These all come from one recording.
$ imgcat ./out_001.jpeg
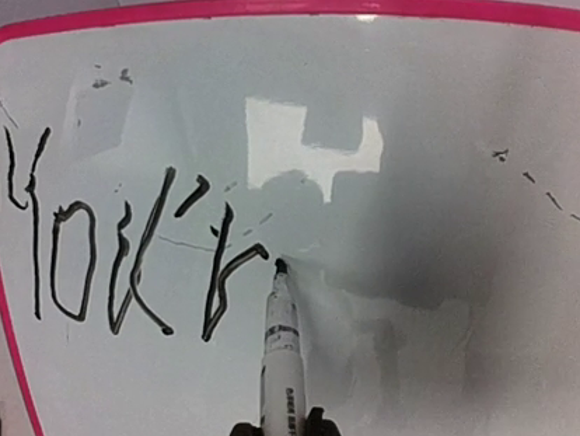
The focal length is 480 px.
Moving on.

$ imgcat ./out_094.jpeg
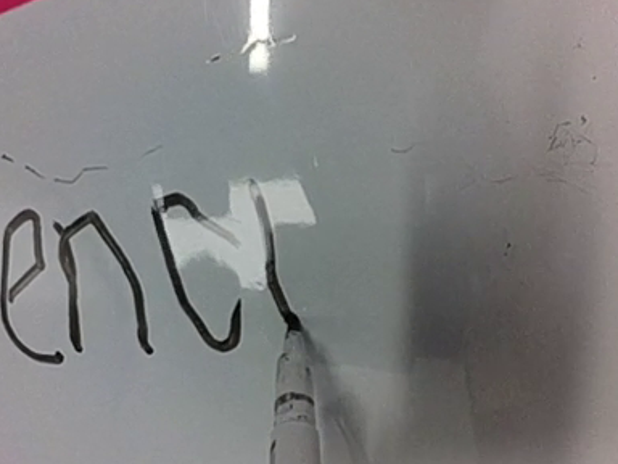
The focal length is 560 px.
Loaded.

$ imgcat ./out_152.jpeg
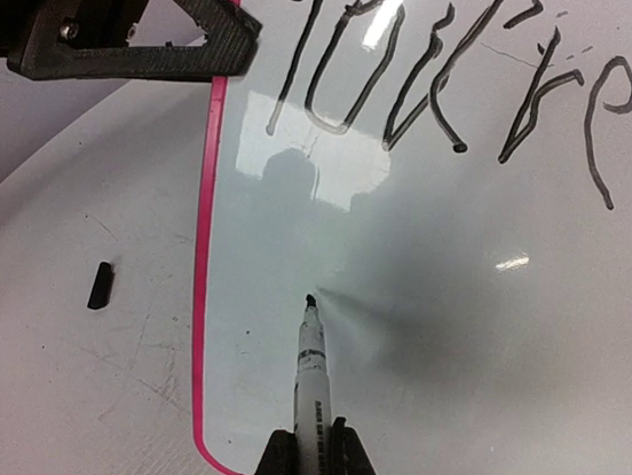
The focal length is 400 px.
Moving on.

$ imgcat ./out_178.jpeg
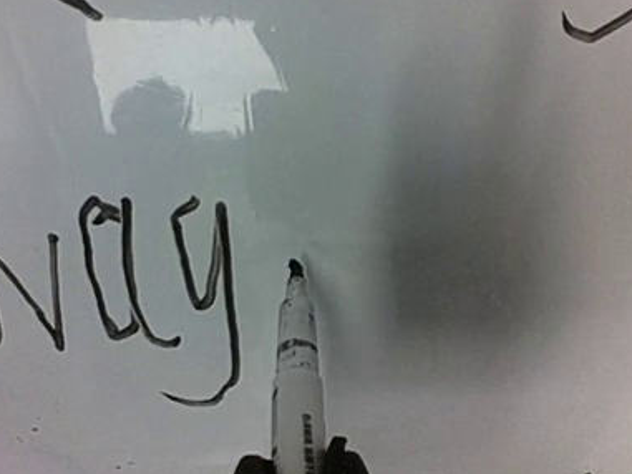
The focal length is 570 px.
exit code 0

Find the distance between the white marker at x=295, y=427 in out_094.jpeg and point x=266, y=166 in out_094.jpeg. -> 0.059 m
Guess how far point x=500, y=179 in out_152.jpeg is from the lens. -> 0.117 m
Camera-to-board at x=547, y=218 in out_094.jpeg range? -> 0.122 m
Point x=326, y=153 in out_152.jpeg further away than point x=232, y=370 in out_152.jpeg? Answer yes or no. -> no
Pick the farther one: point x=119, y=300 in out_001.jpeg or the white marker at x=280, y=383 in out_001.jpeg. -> point x=119, y=300 in out_001.jpeg
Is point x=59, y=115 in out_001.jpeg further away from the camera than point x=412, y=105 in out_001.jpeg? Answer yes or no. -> yes
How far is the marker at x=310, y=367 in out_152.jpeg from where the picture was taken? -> 0.106 m
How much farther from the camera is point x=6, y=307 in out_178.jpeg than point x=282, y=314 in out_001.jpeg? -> 0.047 m
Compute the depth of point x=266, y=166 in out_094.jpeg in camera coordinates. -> 0.127 m
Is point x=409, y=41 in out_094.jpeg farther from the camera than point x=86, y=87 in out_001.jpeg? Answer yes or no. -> no
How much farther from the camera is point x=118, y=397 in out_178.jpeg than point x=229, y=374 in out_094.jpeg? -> 0.035 m
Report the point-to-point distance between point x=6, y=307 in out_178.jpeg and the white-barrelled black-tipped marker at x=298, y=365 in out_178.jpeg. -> 0.109 m
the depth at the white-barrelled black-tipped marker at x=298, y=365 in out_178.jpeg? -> 0.111 m
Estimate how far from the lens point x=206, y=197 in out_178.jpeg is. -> 0.143 m
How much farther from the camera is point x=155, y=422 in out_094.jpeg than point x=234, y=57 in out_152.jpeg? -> 0.029 m
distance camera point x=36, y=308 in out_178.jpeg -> 0.162 m
